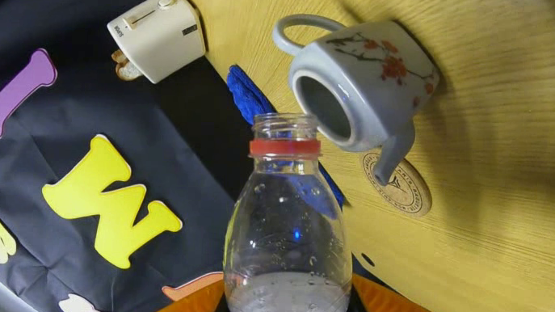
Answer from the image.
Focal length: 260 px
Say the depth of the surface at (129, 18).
335 mm
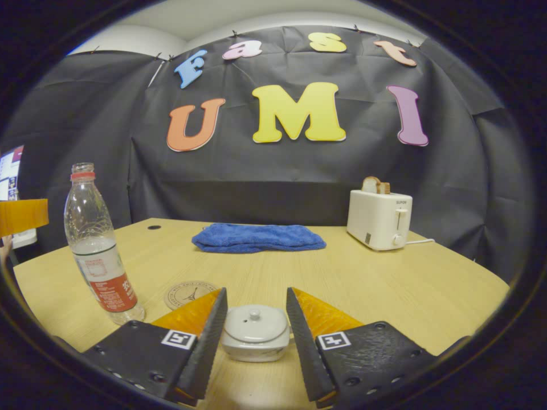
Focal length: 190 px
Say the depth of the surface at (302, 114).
626 mm
